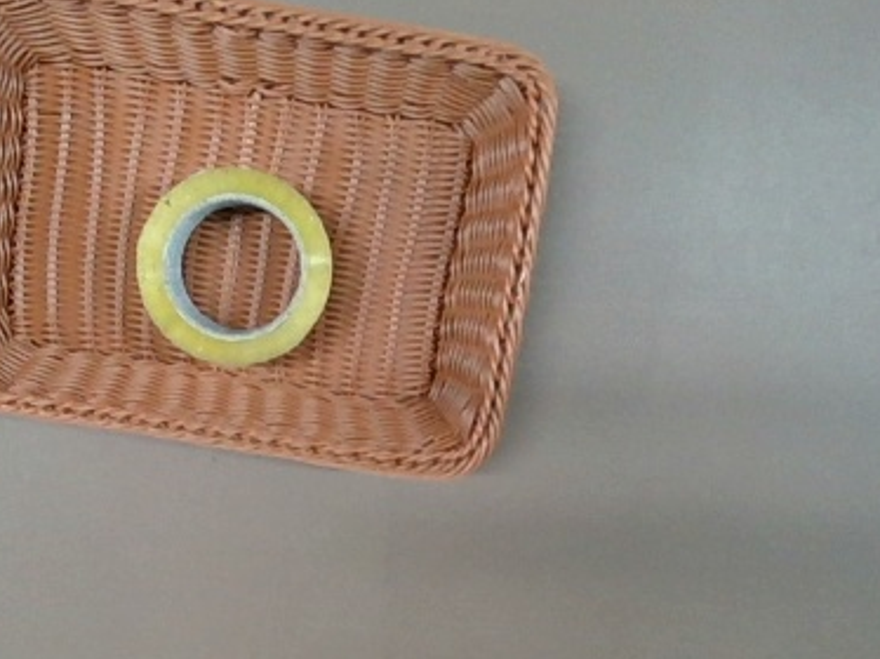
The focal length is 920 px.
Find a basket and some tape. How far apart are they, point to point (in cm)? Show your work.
Basket: pixel (85, 90), depth ~ 55.2 cm
Tape: pixel (222, 189), depth ~ 52.0 cm
Gap across the image ~ 11.1 cm
Depth gap = 55.2 - 52.0 = 3.2 cm
Total distance = sqrt(gap across the image**2 + depth gap**2) = sqrt(11.1**2 + 3.2**2) = 11.6 cm
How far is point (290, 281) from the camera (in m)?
0.573
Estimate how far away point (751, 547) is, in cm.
60.9
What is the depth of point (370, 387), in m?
0.586
